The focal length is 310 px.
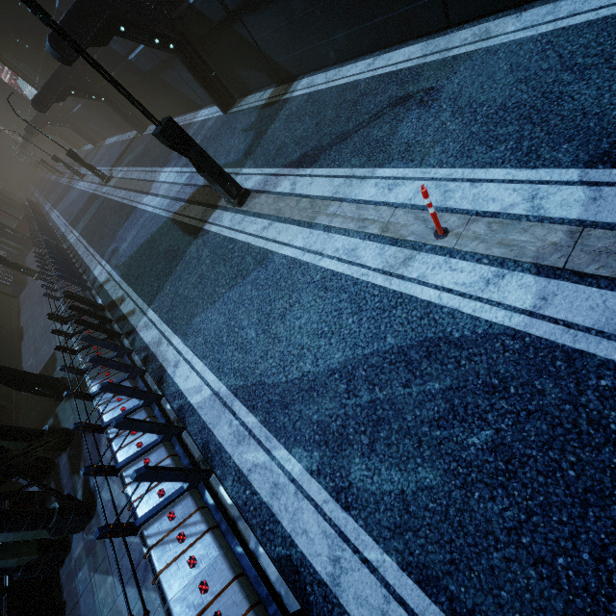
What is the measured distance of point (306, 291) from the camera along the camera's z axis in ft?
18.4

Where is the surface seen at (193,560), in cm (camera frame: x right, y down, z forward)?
(-145, 321, 392)

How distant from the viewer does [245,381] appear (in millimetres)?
5477

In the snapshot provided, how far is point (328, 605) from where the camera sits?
3.33m

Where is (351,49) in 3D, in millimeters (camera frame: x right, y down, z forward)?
(1162, -6857, 8172)

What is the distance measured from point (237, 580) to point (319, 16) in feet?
37.9

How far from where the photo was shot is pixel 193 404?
19.7 feet

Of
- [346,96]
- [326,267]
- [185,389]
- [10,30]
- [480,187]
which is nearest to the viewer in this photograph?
[480,187]

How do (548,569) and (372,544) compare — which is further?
(372,544)

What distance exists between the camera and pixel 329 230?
19.7ft

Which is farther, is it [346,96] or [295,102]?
[295,102]

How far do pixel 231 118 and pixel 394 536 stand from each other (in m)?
13.7

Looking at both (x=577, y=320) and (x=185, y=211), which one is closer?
(x=577, y=320)

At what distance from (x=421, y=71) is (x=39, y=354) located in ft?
54.1

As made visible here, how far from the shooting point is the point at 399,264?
185 inches

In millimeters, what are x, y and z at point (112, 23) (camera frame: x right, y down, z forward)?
(-6116, -8881, 9617)

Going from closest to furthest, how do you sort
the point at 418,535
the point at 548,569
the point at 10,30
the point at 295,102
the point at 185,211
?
the point at 548,569 < the point at 418,535 < the point at 295,102 < the point at 185,211 < the point at 10,30

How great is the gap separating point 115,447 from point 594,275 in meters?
7.51

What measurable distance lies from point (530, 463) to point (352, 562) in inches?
84.3

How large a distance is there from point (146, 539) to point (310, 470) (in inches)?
96.7

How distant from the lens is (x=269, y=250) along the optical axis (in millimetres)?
6781

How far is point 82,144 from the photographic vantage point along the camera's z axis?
41312 millimetres

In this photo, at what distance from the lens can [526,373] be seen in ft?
10.6
